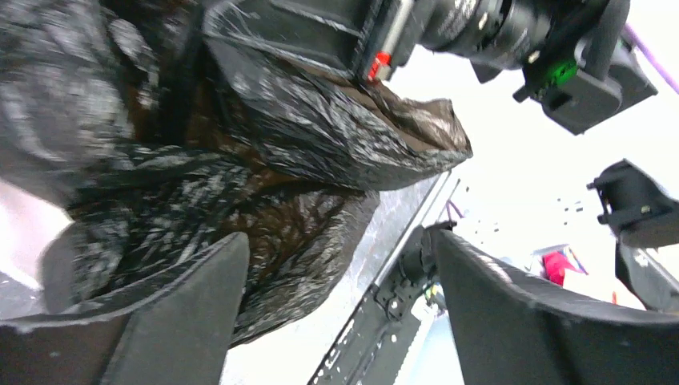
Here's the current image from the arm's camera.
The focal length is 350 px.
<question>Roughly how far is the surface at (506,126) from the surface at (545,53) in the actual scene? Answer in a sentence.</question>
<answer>The segment joining the surface at (506,126) and the surface at (545,53) has a length of 52.4 centimeters.</answer>
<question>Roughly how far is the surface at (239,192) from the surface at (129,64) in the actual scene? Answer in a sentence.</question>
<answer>The segment joining the surface at (239,192) and the surface at (129,64) has a length of 10.1 centimeters.</answer>
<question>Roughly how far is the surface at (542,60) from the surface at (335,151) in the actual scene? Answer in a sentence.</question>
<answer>The segment joining the surface at (542,60) and the surface at (335,151) has a length of 15.8 centimeters.</answer>
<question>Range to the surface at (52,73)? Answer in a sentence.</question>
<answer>Looking through the camera, the surface at (52,73) is about 15.0 centimeters away.</answer>
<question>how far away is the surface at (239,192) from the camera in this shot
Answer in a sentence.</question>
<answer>The surface at (239,192) has a depth from the camera of 24.3 centimeters.</answer>
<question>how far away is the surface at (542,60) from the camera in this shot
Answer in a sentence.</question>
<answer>In this image, the depth of the surface at (542,60) is roughly 23.0 centimeters.</answer>
